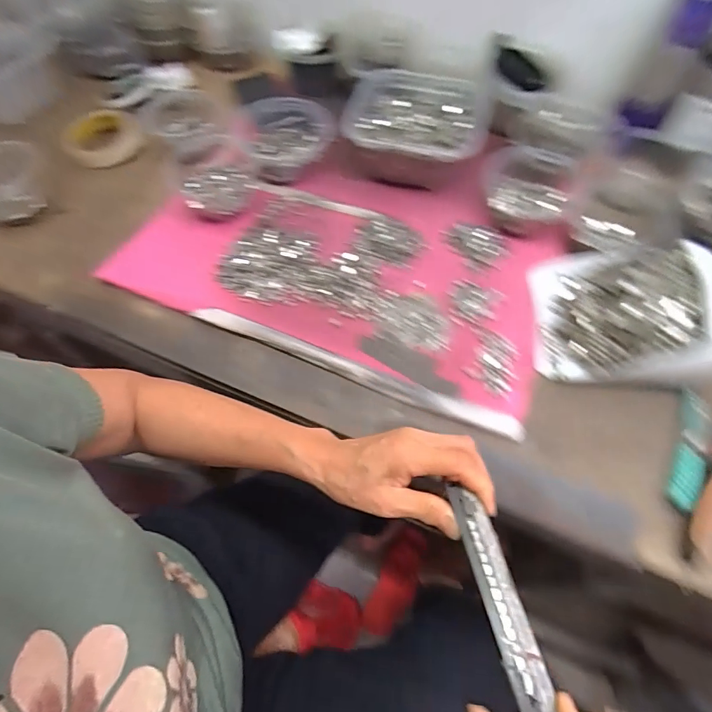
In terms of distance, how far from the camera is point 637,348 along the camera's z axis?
428 millimetres

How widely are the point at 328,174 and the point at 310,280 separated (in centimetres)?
18.3

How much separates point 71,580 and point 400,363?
0.330 metres

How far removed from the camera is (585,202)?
1.848 ft

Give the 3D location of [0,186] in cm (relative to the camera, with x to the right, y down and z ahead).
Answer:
(-49.4, -23.6, 59.4)

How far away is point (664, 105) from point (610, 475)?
19.84 inches

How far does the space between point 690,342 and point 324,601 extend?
74.1cm

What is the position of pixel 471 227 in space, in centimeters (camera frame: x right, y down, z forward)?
(14.8, -16.4, 54.6)

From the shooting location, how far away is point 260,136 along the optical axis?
63.1cm

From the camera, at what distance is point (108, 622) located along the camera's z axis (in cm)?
25.6

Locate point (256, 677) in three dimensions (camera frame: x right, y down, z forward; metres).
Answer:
(-0.116, 0.374, 0.496)

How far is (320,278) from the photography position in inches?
20.45

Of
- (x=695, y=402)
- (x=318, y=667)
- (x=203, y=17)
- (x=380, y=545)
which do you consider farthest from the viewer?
(x=380, y=545)

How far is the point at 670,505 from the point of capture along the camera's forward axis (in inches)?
15.70

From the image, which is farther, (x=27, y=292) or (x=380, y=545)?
(x=380, y=545)

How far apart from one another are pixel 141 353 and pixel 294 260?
211 mm

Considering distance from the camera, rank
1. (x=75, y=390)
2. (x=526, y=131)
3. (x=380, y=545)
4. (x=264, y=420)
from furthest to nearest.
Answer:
1. (x=380, y=545)
2. (x=526, y=131)
3. (x=264, y=420)
4. (x=75, y=390)

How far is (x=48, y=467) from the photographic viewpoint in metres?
0.273

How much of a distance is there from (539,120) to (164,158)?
0.524m

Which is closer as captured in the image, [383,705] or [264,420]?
[264,420]

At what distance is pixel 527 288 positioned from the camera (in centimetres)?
51.0

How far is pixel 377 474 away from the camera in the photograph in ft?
1.041

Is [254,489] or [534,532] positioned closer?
[534,532]
